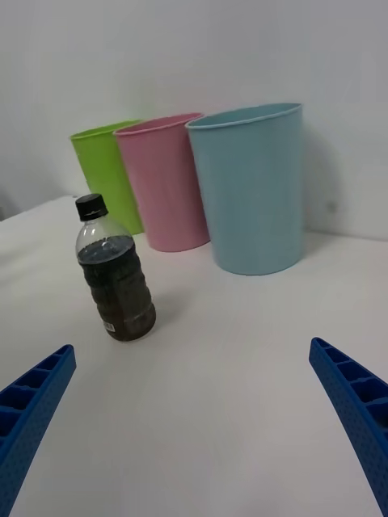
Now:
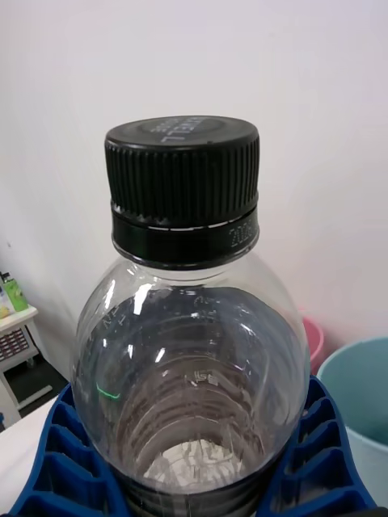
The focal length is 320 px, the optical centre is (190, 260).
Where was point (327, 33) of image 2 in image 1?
out of view
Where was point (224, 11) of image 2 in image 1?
out of view
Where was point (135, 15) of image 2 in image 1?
out of view
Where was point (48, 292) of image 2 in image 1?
out of view
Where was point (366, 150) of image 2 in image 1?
out of view
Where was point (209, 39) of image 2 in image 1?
out of view
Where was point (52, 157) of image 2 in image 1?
out of view
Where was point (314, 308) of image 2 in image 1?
[204, 104]
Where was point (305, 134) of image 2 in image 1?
out of view
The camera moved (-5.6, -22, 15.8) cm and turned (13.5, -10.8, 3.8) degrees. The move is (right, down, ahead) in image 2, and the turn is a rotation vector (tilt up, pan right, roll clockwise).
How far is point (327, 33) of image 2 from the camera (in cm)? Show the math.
In image 1: out of view, so can't triangulate
Estimated depth ≈ 31.3 cm
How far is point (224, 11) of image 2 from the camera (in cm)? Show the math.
In image 1: out of view, so can't triangulate
Estimated depth ≈ 38.0 cm
